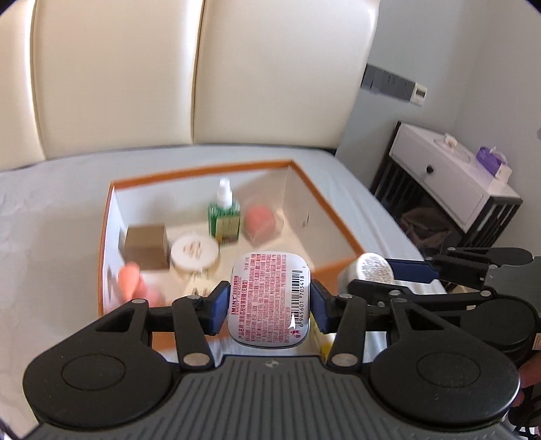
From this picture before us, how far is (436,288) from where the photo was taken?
1.293 ft

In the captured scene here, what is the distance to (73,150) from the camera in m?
0.50

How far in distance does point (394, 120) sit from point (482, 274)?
873 millimetres

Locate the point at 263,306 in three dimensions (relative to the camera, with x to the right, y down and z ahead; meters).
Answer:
(-0.004, 0.042, 0.129)

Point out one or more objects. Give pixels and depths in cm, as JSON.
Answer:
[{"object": "orange box", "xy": [330, 217], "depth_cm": 33.0}, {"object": "green spray bottle", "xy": [225, 217], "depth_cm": 35.2}, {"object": "pink ball", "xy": [259, 220], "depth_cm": 38.3}, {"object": "white nightstand", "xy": [453, 176], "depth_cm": 61.2}, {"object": "white mint tin", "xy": [269, 300], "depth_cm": 13.0}, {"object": "round cream tin", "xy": [194, 252], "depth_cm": 34.5}]

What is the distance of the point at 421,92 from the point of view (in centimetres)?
75.7

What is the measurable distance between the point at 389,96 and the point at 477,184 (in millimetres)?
442

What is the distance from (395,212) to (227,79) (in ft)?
3.21

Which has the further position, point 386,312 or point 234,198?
point 234,198

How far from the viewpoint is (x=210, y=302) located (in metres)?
0.11

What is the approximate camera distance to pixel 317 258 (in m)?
0.38

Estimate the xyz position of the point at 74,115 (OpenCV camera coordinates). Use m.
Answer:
(-0.497, -0.282, 0.441)

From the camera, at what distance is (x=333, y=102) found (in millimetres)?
632

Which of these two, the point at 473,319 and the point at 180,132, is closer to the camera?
the point at 473,319

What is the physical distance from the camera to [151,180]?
0.33 meters

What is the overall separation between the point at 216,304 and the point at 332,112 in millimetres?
685

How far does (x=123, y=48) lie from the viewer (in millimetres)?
386

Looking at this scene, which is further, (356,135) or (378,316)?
(356,135)
